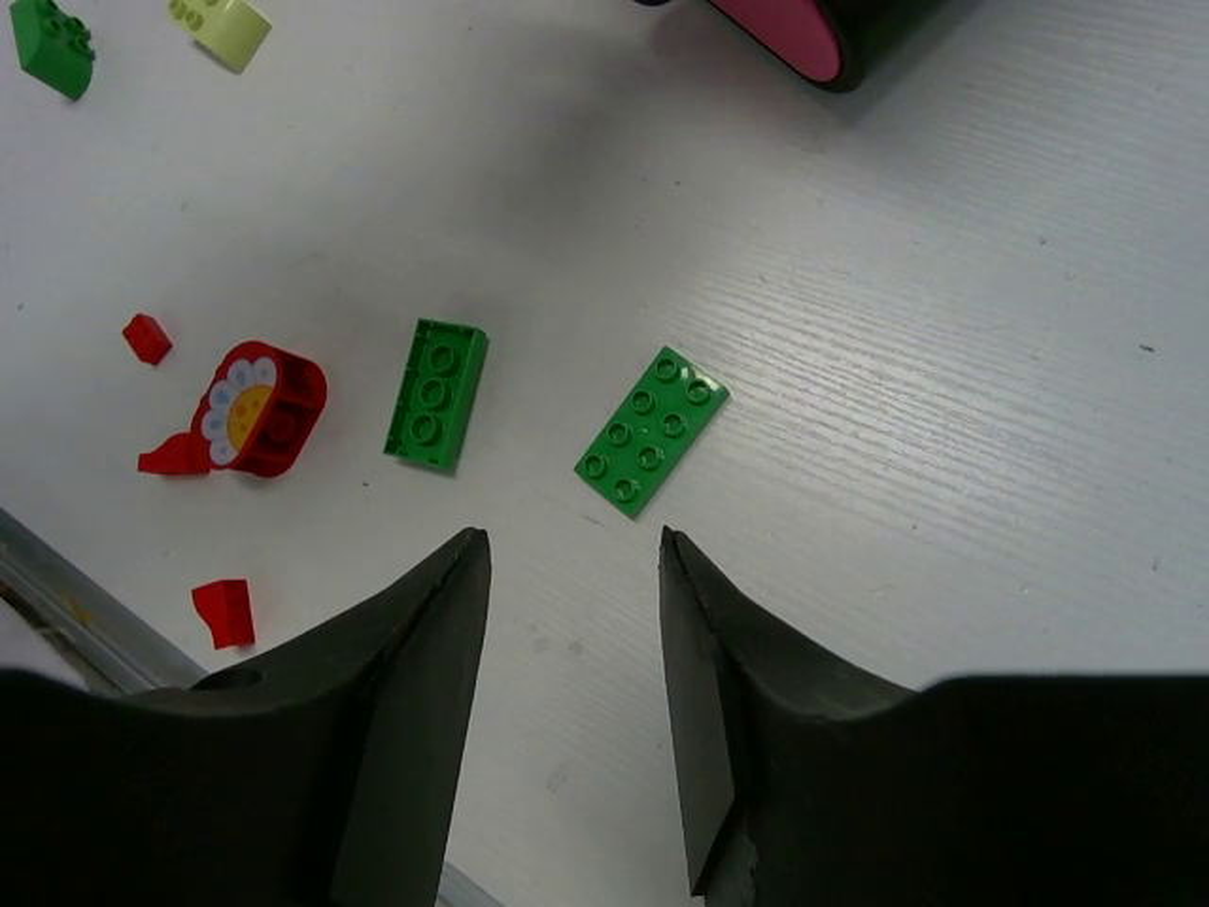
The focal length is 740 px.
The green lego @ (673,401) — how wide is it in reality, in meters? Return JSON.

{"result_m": 0.033}

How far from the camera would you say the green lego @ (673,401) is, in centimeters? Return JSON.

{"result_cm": 29.6}

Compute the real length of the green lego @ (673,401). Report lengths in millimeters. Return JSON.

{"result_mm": 63}

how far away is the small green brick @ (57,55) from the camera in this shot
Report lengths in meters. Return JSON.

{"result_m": 0.432}

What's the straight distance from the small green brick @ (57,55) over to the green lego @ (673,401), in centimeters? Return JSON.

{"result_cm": 43.2}

